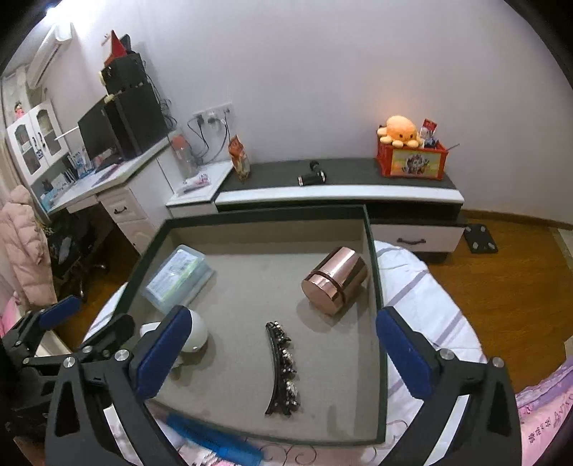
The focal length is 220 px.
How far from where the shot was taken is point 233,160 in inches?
40.97

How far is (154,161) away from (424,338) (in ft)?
4.035

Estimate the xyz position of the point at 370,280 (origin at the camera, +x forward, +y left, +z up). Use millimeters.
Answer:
(206, -88, -35)

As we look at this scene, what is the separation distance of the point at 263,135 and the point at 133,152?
71.4 cm

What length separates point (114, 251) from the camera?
1642 millimetres

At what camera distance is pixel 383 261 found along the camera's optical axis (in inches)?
9.75

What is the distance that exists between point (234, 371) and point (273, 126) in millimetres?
1143

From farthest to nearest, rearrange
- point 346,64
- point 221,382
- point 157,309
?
1. point 346,64
2. point 157,309
3. point 221,382

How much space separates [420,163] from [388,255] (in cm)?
85.7

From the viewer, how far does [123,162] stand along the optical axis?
0.930 meters

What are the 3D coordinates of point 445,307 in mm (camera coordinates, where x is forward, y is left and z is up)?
(188, -179, -67)

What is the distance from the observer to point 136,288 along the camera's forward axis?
0.771 ft

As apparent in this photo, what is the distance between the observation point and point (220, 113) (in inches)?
40.10

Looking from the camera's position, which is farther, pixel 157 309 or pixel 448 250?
pixel 448 250

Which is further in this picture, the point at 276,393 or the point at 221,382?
the point at 221,382

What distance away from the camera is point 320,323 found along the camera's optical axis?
0.212m

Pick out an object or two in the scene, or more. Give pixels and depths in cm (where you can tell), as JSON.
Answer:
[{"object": "dark-rimmed tray", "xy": [376, 287], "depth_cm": 17.7}, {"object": "black jewelled hair clip", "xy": [283, 369], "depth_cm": 17.5}, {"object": "rose-gold canister", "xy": [335, 281], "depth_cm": 19.5}, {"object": "low cabinet", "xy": [340, 194], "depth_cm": 88.0}, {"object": "clear plastic box", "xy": [177, 278]}, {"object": "orange plush", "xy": [401, 130], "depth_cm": 75.3}]

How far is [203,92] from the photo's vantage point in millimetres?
932
